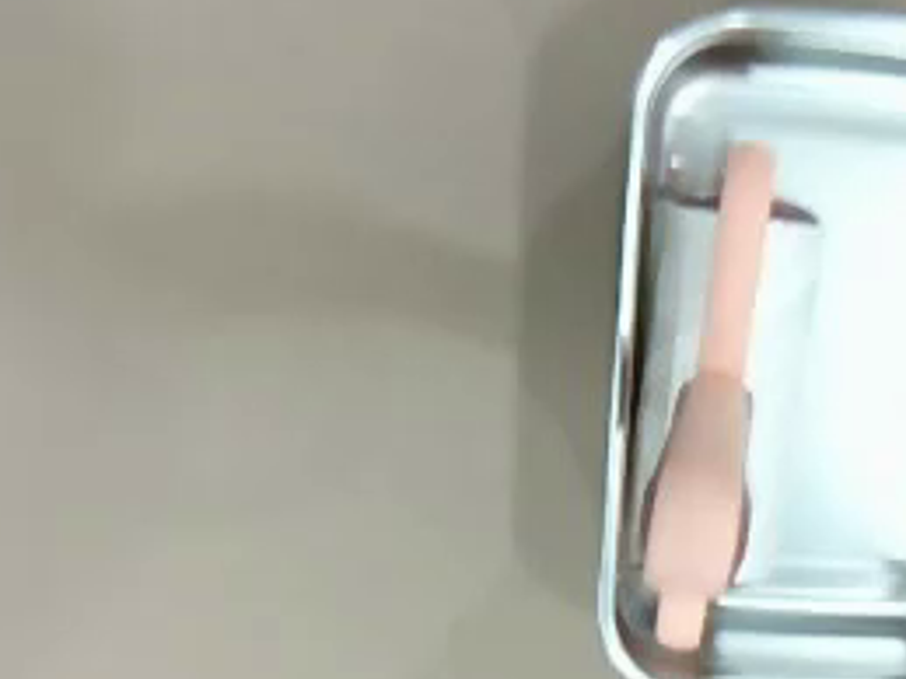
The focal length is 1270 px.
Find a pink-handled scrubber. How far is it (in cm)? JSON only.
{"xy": [708, 446], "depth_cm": 30.0}
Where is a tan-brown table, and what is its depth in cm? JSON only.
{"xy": [127, 365], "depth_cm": 36.9}
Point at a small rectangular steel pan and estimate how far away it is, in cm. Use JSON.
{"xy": [869, 358], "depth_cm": 37.4}
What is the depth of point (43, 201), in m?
0.353
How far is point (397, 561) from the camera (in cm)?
39.0
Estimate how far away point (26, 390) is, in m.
0.370
